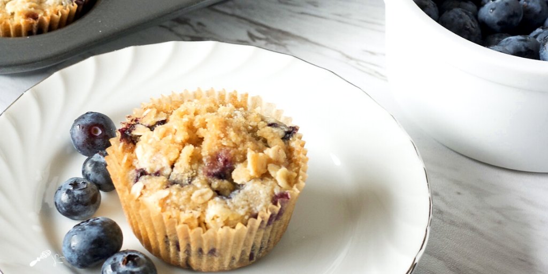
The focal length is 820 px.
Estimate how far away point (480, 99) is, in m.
0.296
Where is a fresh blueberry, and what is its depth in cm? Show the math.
Location: (92, 242)
Edges: (64, 256), (119, 228)
Size in the image = sqrt((119 - 64)^2 + (256 - 228)^2) = 62 px
True size ≈ 2.0 cm
Distance from the camera = focal length * true size / size in the image = 820 * 2.0 / 62 = 26.5 cm
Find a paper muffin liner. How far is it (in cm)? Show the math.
Location: (200, 238)
Edges: (118, 195), (289, 219)
Size in the image = sqrt((289 - 118)^2 + (219 - 195)^2) = 173 px
True size ≈ 5.6 cm
Distance from the camera = focal length * true size / size in the image = 820 * 5.6 / 173 = 26.5 cm
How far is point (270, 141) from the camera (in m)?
0.278
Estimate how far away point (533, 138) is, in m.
0.302
